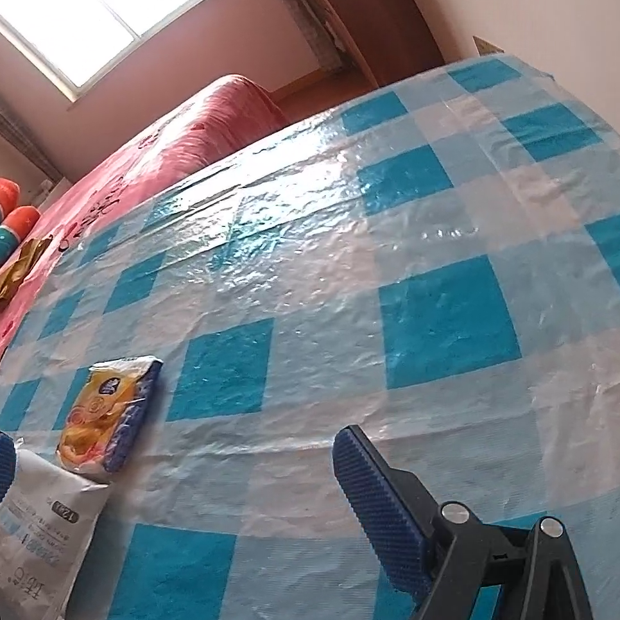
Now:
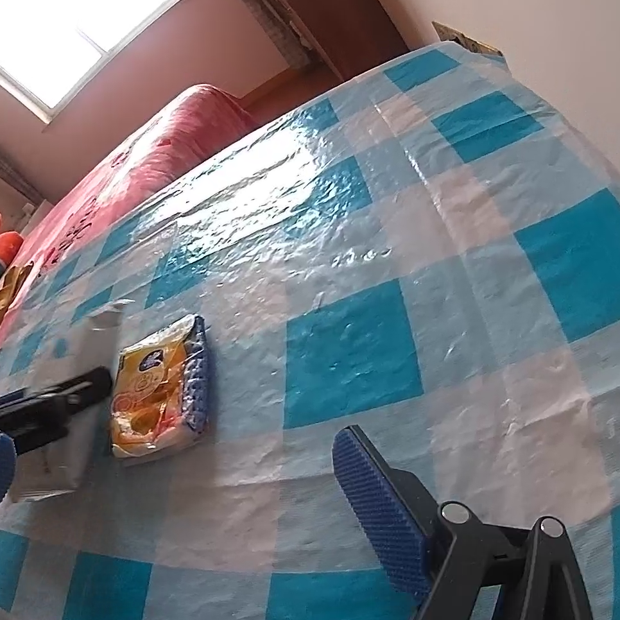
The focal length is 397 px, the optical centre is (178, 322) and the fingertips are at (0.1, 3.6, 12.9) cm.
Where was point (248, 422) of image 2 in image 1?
[345, 383]
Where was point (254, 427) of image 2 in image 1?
[352, 387]
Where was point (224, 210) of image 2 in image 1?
[293, 184]
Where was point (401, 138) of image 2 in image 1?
[473, 133]
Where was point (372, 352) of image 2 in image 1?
[469, 319]
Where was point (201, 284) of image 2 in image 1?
[276, 251]
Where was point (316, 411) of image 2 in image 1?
[419, 371]
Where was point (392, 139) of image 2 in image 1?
[465, 133]
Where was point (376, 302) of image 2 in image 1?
[469, 274]
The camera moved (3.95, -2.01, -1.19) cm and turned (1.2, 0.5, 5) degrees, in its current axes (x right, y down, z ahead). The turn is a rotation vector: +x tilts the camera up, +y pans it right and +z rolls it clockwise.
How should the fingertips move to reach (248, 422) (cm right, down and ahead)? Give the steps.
In image 1: (345, 383)
Lens distortion: too large to triangulate
Depth by eye ≈ 16.1 cm
Right of the camera ≈ 3.0 cm
Down from the camera ≈ 4.2 cm
Offset = (right, down, depth) − fingertips = (3.0, 4.2, 16.1) − (0.1, 3.6, 12.9) = (2.9, 0.6, 3.2) cm
Is that point where the fingertips would close? no
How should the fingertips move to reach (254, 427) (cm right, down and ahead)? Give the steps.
In image 1: (352, 387)
Lens distortion: too large to triangulate
Depth by eye ≈ 15.8 cm
Right of the camera ≈ 3.2 cm
Down from the camera ≈ 4.3 cm
Offset = (right, down, depth) − fingertips = (3.2, 4.3, 15.8) − (0.1, 3.6, 12.9) = (3.1, 0.7, 2.9) cm
Is that point where the fingertips would close? no
